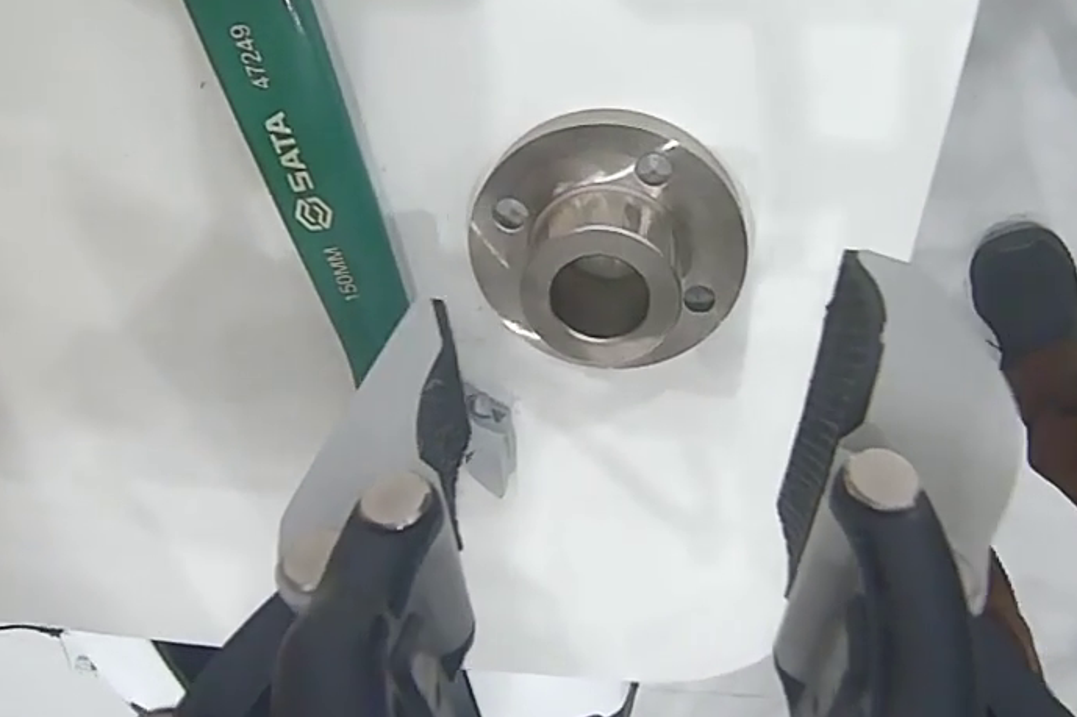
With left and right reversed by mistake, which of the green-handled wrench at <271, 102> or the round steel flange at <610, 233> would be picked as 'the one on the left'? the round steel flange
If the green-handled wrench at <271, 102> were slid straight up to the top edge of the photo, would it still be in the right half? no
